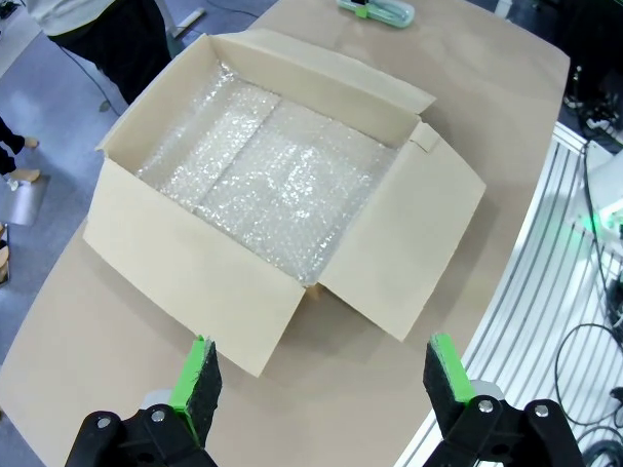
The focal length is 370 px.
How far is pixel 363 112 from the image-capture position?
503mm

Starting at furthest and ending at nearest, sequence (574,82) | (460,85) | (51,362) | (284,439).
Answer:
(574,82) > (460,85) > (51,362) > (284,439)

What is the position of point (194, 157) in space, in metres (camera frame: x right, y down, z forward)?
(-0.181, -0.118, 0.550)

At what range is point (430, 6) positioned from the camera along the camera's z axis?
0.650 metres

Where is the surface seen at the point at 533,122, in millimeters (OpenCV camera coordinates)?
(384, -194, 546)

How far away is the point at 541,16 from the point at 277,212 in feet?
8.131

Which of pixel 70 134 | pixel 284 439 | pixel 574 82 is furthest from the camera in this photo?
pixel 70 134

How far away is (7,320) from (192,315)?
1.752m

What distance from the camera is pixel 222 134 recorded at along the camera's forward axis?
56.0 centimetres

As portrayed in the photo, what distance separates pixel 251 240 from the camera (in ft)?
1.637

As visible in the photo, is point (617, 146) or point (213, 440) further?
point (617, 146)

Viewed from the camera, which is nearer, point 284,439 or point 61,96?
point 284,439

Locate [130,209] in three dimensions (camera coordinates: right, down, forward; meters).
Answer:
(-0.237, -0.032, 0.450)

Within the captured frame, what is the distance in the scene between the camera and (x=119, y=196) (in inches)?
17.94

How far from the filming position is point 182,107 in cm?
55.4

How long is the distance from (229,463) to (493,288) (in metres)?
0.423

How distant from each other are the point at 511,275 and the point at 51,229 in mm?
1910

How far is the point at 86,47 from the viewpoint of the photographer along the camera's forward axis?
716 mm

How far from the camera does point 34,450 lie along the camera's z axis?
413mm

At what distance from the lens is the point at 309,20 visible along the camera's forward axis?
648mm

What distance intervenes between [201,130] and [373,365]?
434mm

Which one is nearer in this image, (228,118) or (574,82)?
(228,118)

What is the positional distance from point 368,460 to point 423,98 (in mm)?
507
